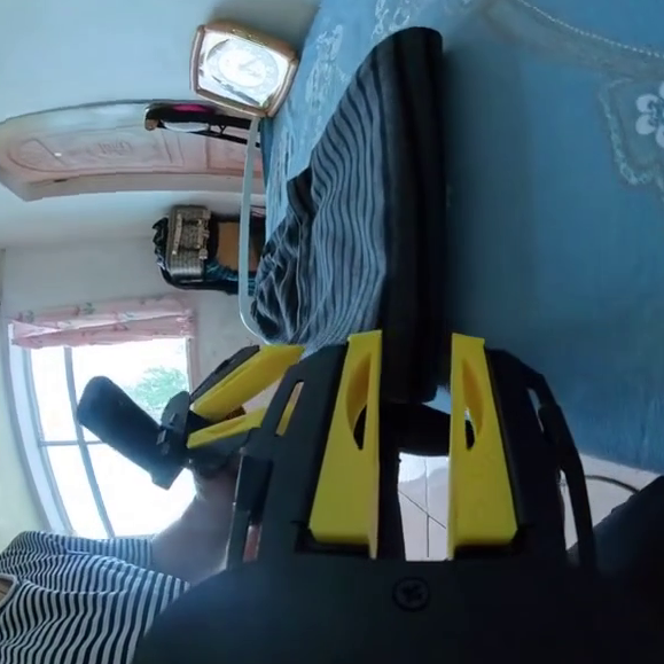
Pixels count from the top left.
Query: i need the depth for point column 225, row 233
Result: 9.2 feet, roughly.
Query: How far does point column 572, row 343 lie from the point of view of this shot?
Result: Roughly 0.5 feet from the viewpoint.
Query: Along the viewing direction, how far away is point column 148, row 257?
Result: Somewhere near 10.4 feet.
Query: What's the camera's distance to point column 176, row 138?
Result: I'd say 5.4 feet.
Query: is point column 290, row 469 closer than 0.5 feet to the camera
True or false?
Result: true
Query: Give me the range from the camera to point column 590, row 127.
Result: The camera is 0.4 feet from point column 590, row 127.
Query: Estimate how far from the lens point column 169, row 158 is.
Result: Looks like 6.3 feet.
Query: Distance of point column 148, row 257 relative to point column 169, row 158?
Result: Somewhere around 5.0 feet.
